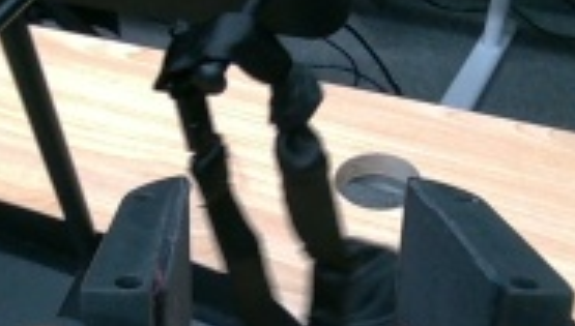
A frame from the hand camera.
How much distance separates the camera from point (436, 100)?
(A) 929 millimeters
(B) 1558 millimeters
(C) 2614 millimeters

B

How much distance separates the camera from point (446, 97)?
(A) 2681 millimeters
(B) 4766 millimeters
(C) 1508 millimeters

C

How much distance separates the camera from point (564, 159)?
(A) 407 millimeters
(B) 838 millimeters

A

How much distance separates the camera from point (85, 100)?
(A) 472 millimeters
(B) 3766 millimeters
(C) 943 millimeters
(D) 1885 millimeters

A

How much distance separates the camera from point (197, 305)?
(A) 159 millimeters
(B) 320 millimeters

B

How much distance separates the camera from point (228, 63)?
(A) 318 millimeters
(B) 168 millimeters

B

